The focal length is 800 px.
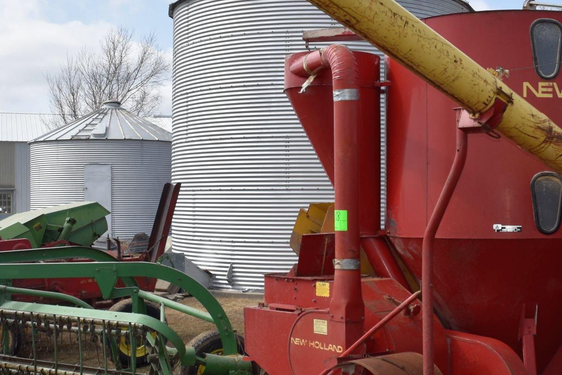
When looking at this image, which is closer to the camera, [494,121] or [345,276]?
[494,121]

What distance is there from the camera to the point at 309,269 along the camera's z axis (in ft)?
17.2

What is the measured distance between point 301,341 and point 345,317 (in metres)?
0.53

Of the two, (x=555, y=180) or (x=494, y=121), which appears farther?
(x=555, y=180)

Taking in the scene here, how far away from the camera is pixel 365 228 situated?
5.02 m

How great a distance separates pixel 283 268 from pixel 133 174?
415 inches

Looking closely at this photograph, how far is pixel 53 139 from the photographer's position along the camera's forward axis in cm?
2578

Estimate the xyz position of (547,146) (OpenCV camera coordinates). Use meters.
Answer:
(1.31, -0.20, 3.81)

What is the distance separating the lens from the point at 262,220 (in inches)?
609

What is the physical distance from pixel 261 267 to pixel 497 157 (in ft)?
36.9

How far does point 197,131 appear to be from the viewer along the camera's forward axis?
16.5m

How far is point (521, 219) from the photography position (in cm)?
452

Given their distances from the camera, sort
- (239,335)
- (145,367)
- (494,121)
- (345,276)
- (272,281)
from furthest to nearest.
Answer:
(145,367)
(239,335)
(272,281)
(345,276)
(494,121)

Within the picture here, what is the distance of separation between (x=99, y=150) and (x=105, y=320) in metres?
19.6

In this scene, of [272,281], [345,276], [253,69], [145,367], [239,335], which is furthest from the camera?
[253,69]

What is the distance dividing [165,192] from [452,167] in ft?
23.6

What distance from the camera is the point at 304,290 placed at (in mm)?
4930

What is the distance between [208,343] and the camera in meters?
6.90

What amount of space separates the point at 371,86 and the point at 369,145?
379mm

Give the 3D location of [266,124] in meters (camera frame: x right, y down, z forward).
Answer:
(-0.26, -1.20, 15.36)

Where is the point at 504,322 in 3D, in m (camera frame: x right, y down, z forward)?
(1.38, 0.83, 4.80)

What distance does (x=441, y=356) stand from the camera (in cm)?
454

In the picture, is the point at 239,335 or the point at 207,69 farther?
the point at 207,69
